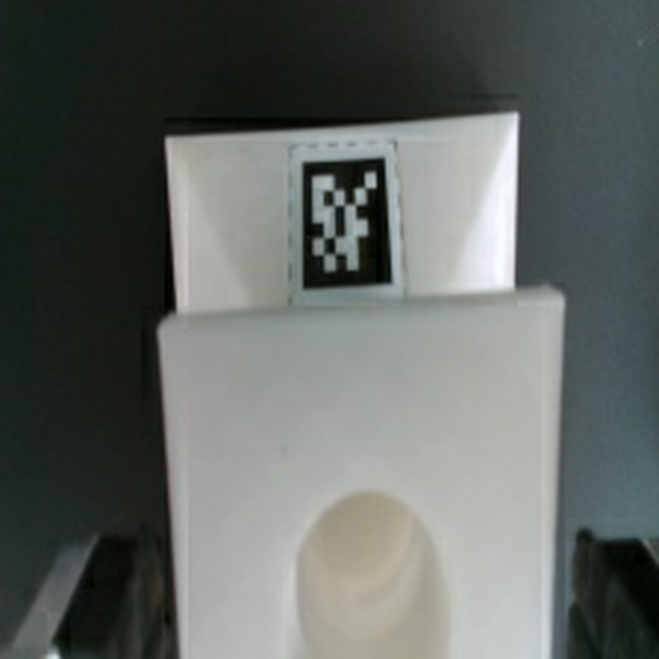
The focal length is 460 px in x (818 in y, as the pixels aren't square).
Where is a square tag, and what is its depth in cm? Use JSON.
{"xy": [345, 201], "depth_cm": 10.9}
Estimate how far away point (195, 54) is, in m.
0.12
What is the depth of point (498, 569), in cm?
6.9
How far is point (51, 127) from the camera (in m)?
0.12
